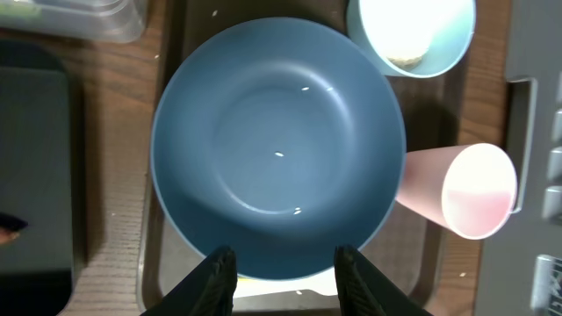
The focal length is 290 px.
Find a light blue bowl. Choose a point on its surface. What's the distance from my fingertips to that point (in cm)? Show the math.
Where the fingertips would meet: pixel (280, 259), depth ≈ 9.5 cm
Light blue bowl: pixel (277, 149), depth ≈ 26.4 cm
Forward = object depth - fingertip depth = 26.4 - 9.5 = 16.9 cm
Right of the fingertips ≈ -0.4 cm
Down from the fingertips ≈ -4.2 cm
Straight-line distance = sqrt(forward^2 + right^2 + down^2) = sqrt(16.9^2 + (-0.4)^2 + (-4.2)^2) = 17.4 cm
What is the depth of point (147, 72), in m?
0.236
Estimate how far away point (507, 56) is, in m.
0.333
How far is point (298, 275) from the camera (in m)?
0.223
